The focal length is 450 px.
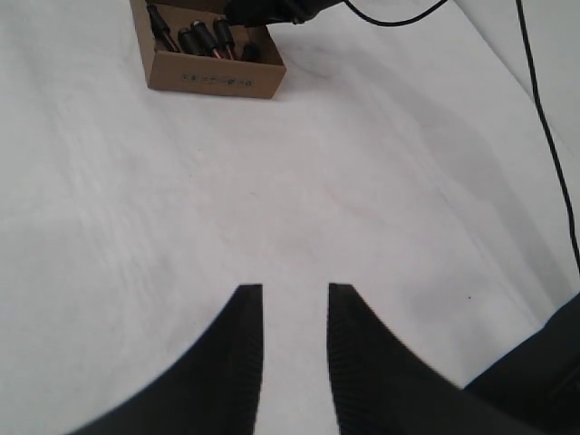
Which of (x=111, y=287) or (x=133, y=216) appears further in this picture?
(x=133, y=216)

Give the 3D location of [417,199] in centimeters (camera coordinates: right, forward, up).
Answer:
(15.9, 56.2, -0.2)

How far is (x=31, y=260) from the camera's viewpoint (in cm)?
34.8

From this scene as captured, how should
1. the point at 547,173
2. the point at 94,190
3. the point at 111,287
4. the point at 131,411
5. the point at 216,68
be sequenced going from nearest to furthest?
the point at 131,411
the point at 111,287
the point at 94,190
the point at 216,68
the point at 547,173

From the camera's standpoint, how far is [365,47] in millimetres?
695

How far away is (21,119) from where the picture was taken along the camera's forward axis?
0.405m

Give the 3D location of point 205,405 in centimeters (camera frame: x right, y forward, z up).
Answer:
(-1.2, 6.6, -3.0)

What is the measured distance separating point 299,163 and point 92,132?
0.712 ft

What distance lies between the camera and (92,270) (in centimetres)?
36.2

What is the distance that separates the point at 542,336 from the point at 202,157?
0.437 meters

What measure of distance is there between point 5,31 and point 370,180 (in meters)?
0.417

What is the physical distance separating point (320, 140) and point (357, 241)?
5.38 inches

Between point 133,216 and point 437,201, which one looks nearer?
point 133,216

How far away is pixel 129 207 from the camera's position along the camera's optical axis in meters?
0.402

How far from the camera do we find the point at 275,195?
476 millimetres

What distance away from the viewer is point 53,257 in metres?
0.355

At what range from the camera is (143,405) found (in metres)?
0.066
